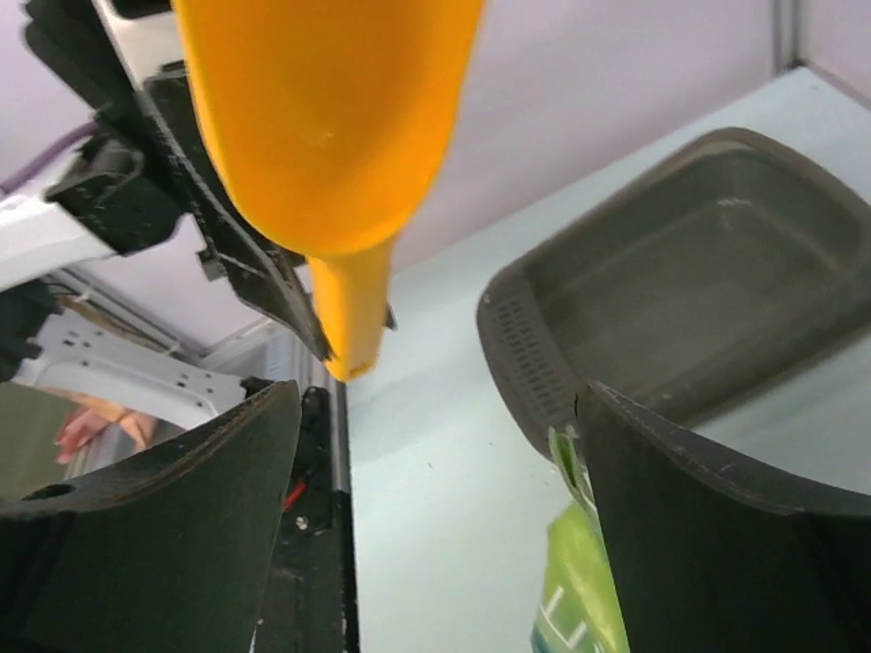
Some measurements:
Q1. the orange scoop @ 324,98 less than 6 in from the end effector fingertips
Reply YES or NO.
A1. YES

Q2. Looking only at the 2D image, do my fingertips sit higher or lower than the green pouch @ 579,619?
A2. higher

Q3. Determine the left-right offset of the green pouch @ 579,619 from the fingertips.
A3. 74 mm right

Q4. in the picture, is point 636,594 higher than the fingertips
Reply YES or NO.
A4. NO

